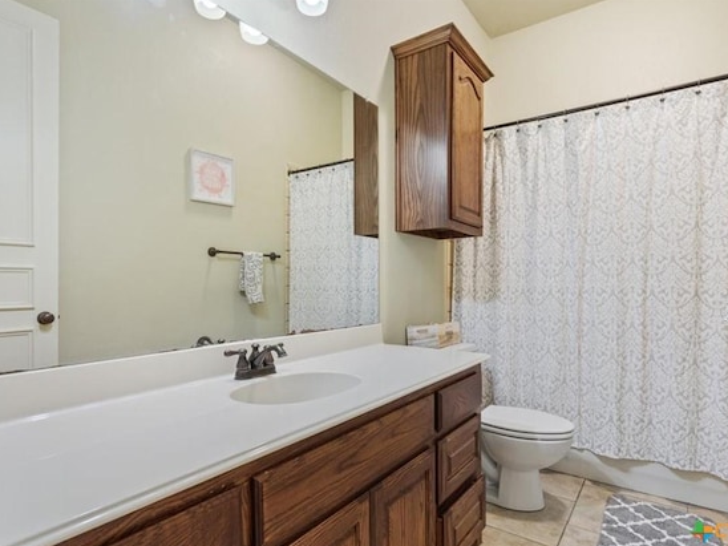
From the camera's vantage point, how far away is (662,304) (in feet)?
6.62

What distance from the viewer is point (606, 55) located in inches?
98.3

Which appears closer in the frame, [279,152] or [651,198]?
[279,152]

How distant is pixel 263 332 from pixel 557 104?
2451 mm

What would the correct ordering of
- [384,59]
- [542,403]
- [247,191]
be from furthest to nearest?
[542,403], [384,59], [247,191]

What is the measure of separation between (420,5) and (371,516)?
2396 millimetres

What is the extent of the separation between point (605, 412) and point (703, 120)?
1.57 metres

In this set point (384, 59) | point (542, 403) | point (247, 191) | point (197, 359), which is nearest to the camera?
point (197, 359)

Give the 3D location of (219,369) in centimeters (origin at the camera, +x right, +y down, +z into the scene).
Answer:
(-43, 29, 122)

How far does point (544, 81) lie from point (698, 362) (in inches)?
77.0

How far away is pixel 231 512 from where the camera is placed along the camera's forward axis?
0.68 metres

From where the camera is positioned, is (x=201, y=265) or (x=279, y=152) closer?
(x=201, y=265)

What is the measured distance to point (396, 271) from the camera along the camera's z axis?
201 cm

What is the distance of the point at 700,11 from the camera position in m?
2.20

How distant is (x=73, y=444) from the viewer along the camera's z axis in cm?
72

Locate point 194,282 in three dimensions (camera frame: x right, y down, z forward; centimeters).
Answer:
(-50, 3, 122)

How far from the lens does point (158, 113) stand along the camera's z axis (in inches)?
44.7

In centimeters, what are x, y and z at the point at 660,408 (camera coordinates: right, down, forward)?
(153, 70, 202)

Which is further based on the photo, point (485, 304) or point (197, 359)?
point (485, 304)

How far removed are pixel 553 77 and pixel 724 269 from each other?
1589 millimetres

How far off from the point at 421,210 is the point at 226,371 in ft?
3.71

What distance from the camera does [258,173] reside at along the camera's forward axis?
1410 mm

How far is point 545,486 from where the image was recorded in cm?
218
